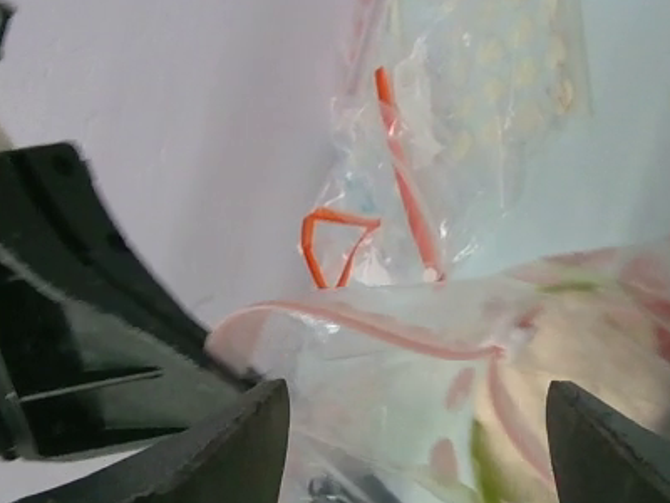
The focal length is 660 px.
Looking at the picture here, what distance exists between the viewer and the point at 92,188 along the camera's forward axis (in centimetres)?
24.4

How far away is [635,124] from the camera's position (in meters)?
0.470

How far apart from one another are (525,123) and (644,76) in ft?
0.386

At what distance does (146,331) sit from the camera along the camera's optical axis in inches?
8.08

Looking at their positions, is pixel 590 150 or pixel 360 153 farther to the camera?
pixel 360 153

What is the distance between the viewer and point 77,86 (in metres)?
0.725

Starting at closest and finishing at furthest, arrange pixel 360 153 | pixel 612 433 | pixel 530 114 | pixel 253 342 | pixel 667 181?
1. pixel 612 433
2. pixel 253 342
3. pixel 667 181
4. pixel 530 114
5. pixel 360 153

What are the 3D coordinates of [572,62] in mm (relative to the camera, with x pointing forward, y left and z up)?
(529, -198, 158)

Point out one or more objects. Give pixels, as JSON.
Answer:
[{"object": "spare clear bag", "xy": [456, 56]}]

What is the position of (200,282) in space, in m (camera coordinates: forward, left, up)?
(0.866, 0.172, -0.043)

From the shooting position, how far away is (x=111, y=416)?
0.220 metres

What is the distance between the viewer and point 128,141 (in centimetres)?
76.7

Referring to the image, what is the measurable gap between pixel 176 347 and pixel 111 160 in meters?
0.609

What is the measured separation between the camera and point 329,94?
0.872m

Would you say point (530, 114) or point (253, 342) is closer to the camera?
point (253, 342)

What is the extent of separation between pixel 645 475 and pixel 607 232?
43.5 cm

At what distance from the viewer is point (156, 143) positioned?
2.567 feet

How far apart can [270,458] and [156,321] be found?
0.094m
